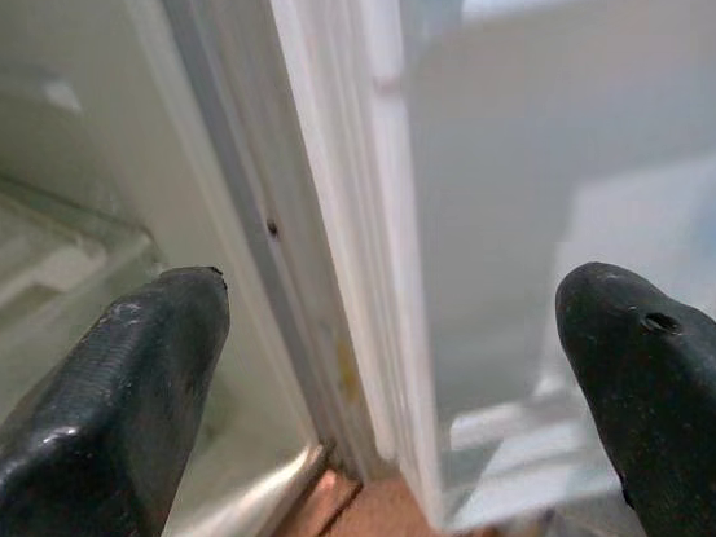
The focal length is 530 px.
Give me the depth of the spot at pixel x=394, y=146. I need it in millimetres. Leave out the unit.
164

Measure the spot at pixel x=302, y=454 to the spot at pixel x=329, y=163, straight line. I need it in millimetres. Leave out the unit.
320

Estimate the camera's range to the spot at pixel x=620, y=412. I need it in millimetres. Leave out the unit.
81

